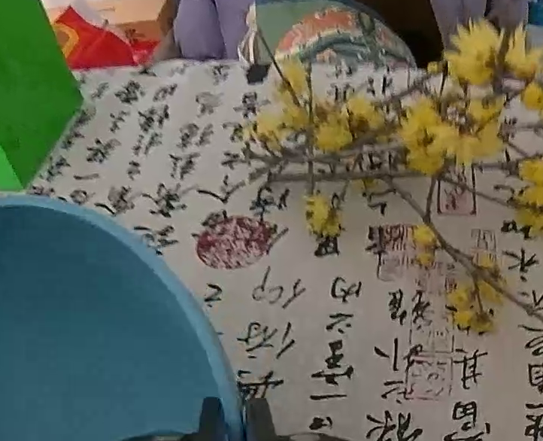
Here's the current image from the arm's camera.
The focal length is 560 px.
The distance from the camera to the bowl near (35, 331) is 17.4 centimeters.
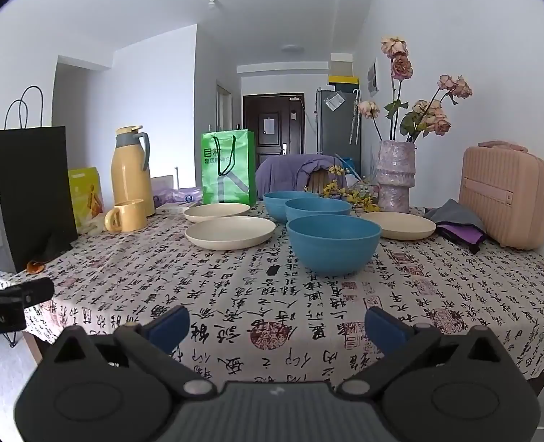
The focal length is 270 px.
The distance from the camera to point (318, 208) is 63.8 centimeters.
